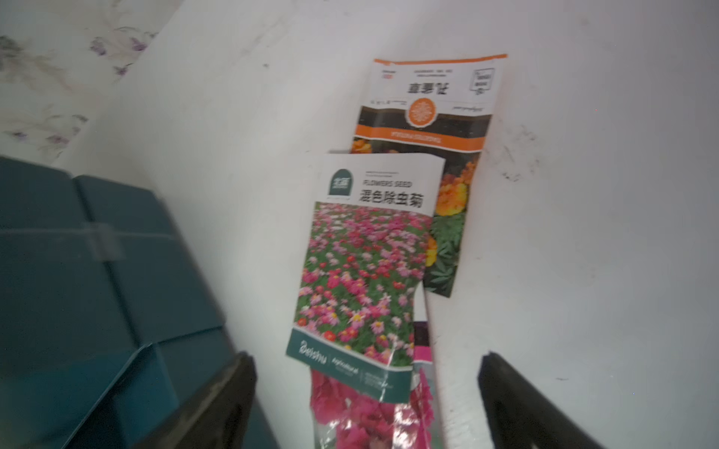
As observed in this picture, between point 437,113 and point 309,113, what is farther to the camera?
point 309,113

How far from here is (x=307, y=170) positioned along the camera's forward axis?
246 mm

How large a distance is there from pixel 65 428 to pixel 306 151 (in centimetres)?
37.4

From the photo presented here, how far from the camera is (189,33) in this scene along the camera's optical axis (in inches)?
13.65

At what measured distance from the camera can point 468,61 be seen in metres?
0.20

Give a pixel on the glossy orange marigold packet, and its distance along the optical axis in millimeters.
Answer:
(447, 116), 202 millimeters

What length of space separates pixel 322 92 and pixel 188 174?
0.19 m

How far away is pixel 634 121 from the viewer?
160 millimetres

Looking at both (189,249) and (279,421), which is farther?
(189,249)

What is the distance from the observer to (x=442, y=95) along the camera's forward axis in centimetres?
20.6

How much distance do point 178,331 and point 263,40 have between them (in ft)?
0.98

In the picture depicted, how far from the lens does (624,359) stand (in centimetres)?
14.8

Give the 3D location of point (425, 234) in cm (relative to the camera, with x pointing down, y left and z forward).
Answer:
(0.8, -5.1, 19.4)

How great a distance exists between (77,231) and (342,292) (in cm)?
22.7

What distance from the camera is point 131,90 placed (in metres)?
0.38

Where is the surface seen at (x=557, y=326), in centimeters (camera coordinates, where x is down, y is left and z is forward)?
(6.1, -12.7, 16.1)

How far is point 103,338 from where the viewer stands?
6.98 inches

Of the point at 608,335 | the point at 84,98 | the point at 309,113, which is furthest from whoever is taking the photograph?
the point at 84,98
